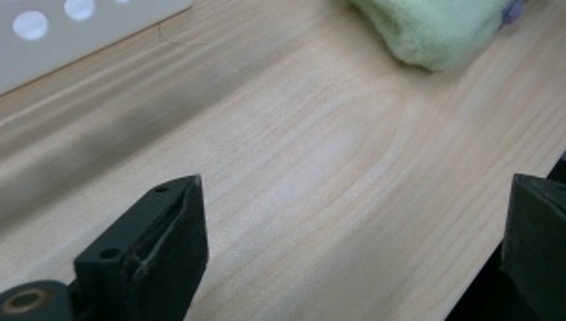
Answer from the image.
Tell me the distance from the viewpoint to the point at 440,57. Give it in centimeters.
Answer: 15.6 cm
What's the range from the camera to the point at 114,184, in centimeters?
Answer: 13.0 cm
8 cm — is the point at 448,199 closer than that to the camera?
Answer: no
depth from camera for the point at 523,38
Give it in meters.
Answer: 0.184 m
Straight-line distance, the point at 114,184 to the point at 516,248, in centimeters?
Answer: 11.3 cm
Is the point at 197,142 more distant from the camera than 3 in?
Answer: yes
